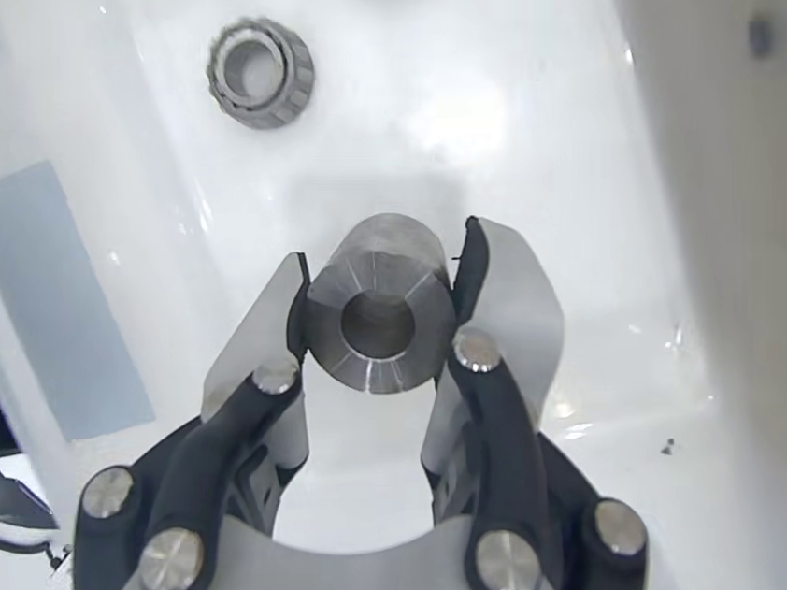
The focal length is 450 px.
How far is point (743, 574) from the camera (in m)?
0.168
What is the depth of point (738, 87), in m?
0.106
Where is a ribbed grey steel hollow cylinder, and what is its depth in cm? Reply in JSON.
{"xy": [380, 307], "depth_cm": 11.2}
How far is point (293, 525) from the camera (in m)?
0.208
